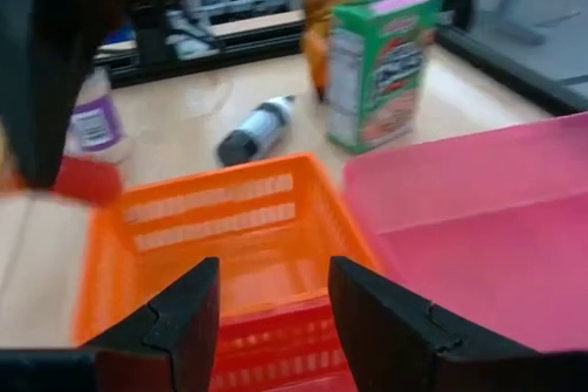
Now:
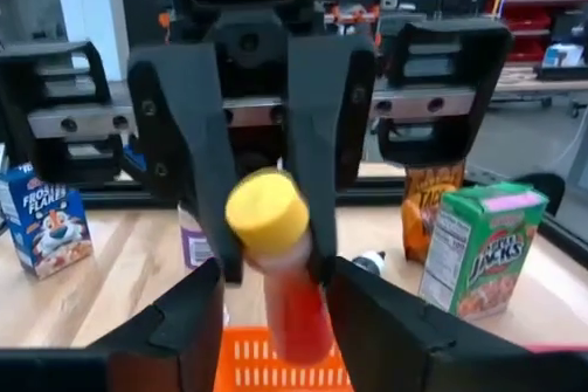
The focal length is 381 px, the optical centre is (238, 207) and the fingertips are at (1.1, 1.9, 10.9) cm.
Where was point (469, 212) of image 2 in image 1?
[359, 21]
